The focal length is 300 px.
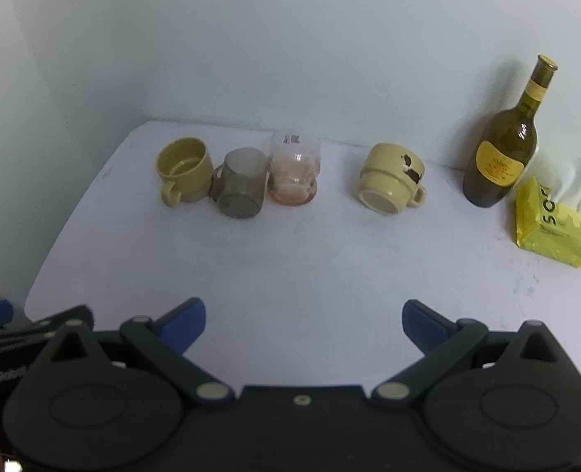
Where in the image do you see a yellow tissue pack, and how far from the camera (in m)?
(552,225), 0.358 m

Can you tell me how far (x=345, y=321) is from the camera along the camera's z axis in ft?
1.244

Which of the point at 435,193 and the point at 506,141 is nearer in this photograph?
the point at 506,141

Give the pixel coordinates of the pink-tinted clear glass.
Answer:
[294, 180]

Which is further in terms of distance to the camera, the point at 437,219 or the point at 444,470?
the point at 437,219

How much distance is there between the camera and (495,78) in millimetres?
330

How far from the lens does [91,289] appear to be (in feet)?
1.314

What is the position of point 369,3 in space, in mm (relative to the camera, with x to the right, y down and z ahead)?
(99, -300, 311)

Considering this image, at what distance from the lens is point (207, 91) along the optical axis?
1.612 ft

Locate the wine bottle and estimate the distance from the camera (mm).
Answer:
(502, 155), 358 mm

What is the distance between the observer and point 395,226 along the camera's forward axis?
0.446 m

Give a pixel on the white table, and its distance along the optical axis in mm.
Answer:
(296, 258), 430 mm

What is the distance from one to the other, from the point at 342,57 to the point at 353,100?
77mm

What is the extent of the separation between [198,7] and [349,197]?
14.79 inches

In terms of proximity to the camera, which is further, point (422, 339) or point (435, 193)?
point (435, 193)

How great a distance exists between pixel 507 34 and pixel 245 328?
0.518m

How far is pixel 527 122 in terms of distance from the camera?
31.8 cm

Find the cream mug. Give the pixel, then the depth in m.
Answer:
[391,184], 0.406 m

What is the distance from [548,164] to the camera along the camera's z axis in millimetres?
383

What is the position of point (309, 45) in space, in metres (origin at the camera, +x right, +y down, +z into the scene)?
(0.025, -0.269, 0.383)

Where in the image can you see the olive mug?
[184, 171]

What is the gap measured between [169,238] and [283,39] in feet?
1.092

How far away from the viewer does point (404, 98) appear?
16.64 inches
